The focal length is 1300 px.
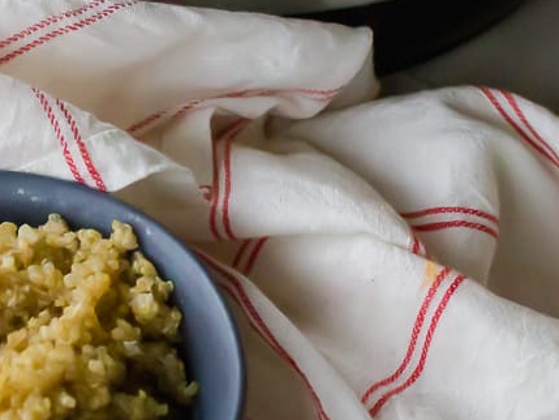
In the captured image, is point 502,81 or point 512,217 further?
point 502,81

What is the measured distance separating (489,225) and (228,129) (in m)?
0.10

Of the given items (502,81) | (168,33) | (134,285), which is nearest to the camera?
(134,285)

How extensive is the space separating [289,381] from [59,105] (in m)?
0.12

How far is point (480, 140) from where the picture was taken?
1.52ft

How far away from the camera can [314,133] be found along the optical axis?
0.49m

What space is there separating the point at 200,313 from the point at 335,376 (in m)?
0.06

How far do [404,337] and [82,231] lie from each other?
0.35 feet

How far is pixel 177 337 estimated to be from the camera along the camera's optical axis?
38 cm

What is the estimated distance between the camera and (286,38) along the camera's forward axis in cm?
46

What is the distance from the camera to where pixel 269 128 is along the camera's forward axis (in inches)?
19.4

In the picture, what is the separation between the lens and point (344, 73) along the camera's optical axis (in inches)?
18.7

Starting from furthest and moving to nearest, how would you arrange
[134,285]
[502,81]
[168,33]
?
[502,81] > [168,33] > [134,285]

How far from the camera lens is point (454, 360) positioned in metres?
0.41

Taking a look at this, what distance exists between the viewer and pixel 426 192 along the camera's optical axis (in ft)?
1.50

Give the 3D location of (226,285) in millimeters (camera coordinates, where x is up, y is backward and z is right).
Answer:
(-25, -434, -18)

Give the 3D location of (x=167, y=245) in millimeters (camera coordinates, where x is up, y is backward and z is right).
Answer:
(-11, -387, -33)

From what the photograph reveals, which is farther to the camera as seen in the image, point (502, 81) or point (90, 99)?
point (502, 81)

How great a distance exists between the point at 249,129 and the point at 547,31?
17 centimetres

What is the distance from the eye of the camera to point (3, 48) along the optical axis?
0.45m

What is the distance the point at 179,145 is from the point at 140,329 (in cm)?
11

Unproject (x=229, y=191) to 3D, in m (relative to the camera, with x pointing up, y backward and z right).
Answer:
(0.01, -0.44, -0.02)

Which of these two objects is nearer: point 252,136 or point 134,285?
point 134,285
